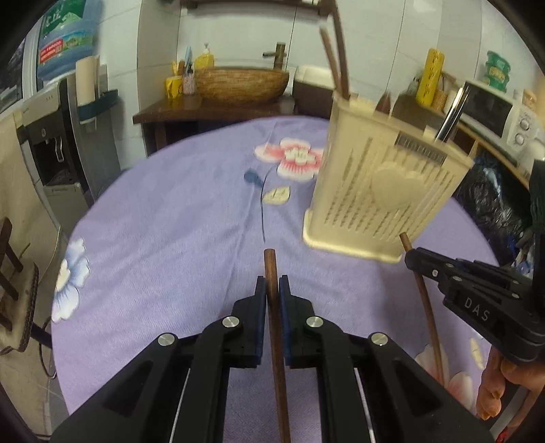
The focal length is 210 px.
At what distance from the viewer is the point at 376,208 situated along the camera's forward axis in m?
0.180

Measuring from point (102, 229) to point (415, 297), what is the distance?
39.1 cm

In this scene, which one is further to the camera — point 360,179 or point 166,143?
point 166,143

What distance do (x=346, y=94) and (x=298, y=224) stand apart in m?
0.158

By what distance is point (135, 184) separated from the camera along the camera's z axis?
0.871 feet

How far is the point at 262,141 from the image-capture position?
392 millimetres

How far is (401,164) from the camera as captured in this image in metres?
0.140

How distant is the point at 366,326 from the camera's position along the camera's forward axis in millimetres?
168

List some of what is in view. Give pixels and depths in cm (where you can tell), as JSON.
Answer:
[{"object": "brown wooden chopstick", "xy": [271, 266], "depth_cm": 12.7}, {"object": "cream slotted utensil holder", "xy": [385, 184], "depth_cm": 15.7}, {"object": "purple floral tablecloth", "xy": [170, 238], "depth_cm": 20.9}, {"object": "dark metal utensil", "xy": [453, 115]}, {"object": "microwave", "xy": [493, 109]}, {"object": "water dispenser", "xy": [57, 143]}]

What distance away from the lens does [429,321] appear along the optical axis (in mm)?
131

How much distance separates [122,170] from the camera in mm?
725

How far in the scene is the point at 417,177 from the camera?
0.470 feet

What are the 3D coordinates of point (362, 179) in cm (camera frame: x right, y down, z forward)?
(7.5, -4.2, 16.0)

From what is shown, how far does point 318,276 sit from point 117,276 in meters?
0.208

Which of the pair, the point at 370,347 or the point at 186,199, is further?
the point at 186,199

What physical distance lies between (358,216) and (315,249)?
0.202 feet

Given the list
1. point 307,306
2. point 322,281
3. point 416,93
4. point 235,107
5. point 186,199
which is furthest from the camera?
point 416,93

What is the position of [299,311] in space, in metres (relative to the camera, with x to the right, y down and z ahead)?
(0.012, 0.036, 0.087)
